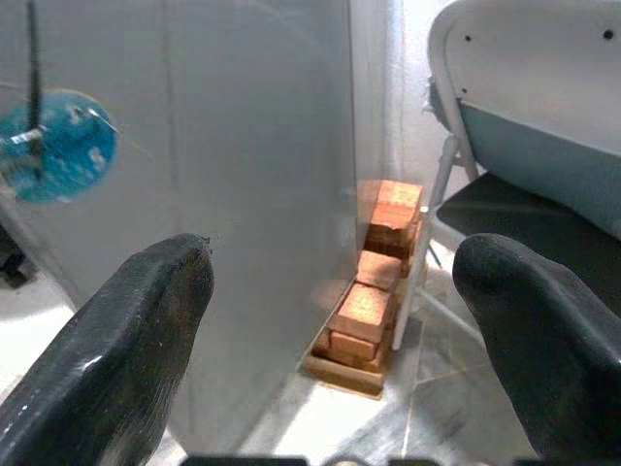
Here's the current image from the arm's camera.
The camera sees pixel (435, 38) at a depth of 51.0 centimetres.
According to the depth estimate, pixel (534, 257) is 8.1 centimetres from the camera.
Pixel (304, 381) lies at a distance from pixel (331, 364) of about 6.9 centimetres.
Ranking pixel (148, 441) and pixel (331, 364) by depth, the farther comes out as pixel (331, 364).
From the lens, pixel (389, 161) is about 110.3 centimetres away.
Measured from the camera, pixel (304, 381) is 86.2 centimetres away.
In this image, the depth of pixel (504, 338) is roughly 8.5 centimetres.
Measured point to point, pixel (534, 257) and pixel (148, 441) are 8.3 centimetres apart.
